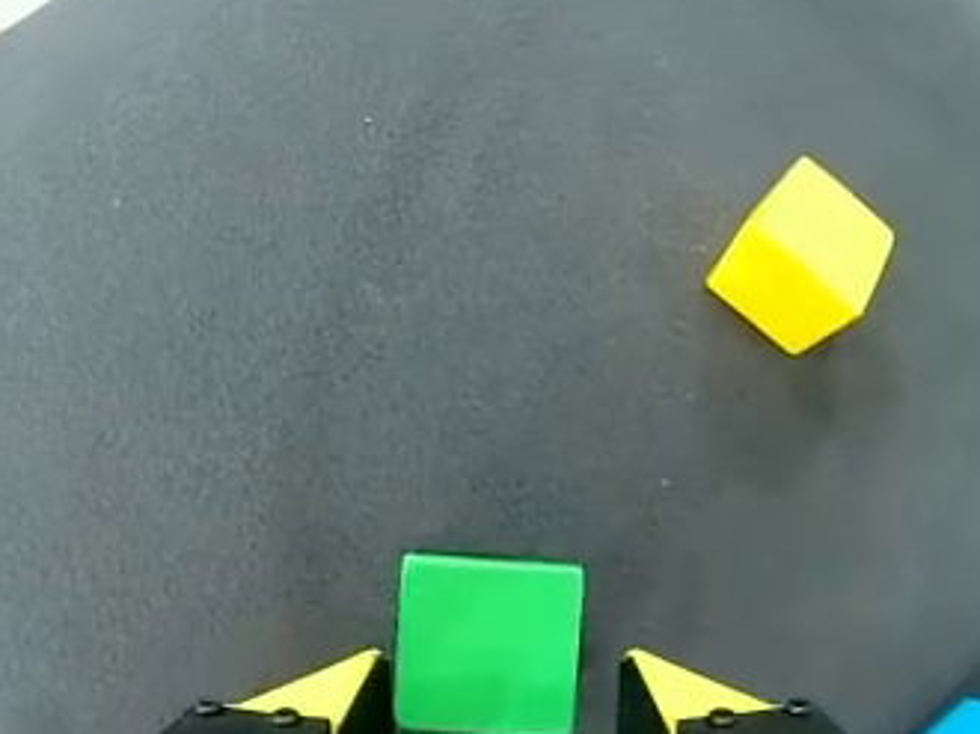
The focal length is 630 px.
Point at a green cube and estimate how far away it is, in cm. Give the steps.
Pixel: (485, 625)
Edge pixels: (399, 641), (577, 652)
Span in the image = sqrt((577 - 399)^2 + (652 - 641)^2) = 178 px
True span: about 2.9 cm
Distance = focal length * true span / span in the image = 630 * 2.9 / 178 = 10.3 cm
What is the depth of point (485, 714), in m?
0.095
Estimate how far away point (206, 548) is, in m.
0.121
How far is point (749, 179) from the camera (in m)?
0.159
